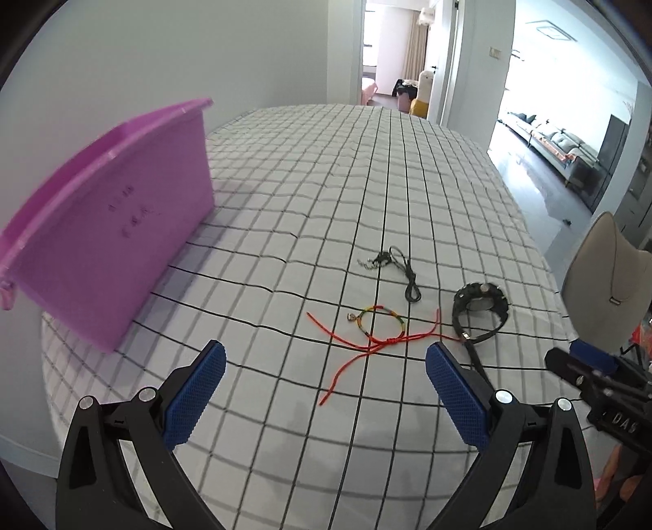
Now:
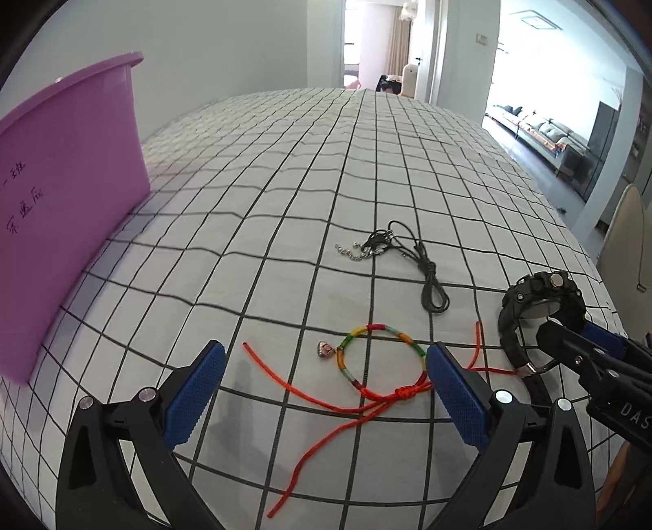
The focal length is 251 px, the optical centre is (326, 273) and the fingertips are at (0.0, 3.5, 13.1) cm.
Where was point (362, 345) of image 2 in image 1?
[370, 316]
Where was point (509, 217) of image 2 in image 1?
[480, 241]
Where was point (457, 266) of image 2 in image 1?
[431, 276]
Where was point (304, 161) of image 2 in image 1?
[334, 193]
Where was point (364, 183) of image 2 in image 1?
[377, 214]
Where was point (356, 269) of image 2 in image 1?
[369, 274]
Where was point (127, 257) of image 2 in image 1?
[210, 258]
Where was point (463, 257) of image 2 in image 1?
[436, 270]
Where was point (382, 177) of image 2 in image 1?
[389, 209]
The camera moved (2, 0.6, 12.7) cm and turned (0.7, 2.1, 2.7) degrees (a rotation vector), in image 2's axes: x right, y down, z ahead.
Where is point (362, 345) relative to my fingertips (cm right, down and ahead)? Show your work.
In image 1: (370, 316)
Lens distortion: small
Corrected for the turn = (370, 316) rotated by (-0.7, -2.1, -2.7) degrees = (363, 317)
Disparity in y = 317 − 345 = -28 px
Pixels from centre = 317 − 273 = 44 px
Depth = (focal length × move down − pixels from centre × move ahead) / disparity = (251 × 0.6 − 44 × 12.7) / (-28) = (150.6 − 558.8) / (-28) = -408.2 / (-28) = 14.6 cm
Right of the camera ≈ 2.2 cm
Down from the camera ≈ 4.4 cm
Offset = (right, down, depth) − fingertips = (2.2, 4.4, 14.6) − (0.0, 3.5, 13.1) = (2.2, 0.9, 1.5) cm
Between the fingers? maybe
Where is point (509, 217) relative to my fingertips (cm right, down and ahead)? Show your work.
In image 1: (480, 241)
Lens distortion: too large to triangulate
Depth by eye ≈ 23.1 cm
Right of the camera ≈ 21.5 cm
Down from the camera ≈ -6.5 cm
Offset = (right, down, depth) − fingertips = (21.5, -6.5, 23.1) − (0.0, 3.5, 13.1) = (21.5, -10.0, 10.0) cm
Between the fingers? no
